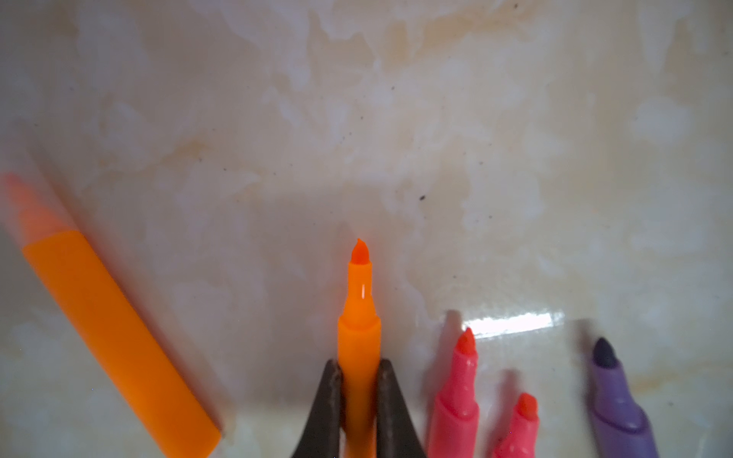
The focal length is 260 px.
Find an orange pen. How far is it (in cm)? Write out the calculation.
Location: (360, 325)
Edge pixels: (338, 348), (380, 348)
Apparent size = 380 − 338 = 42 px
Real size ≈ 1.4 cm
Depth = focal length × real size / apparent size = 260 × 1.4 / 42 = 8.7 cm
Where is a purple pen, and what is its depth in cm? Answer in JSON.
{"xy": [622, 425], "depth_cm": 8.5}
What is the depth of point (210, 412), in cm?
10.6
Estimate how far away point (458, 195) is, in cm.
8.8
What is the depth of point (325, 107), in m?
0.086
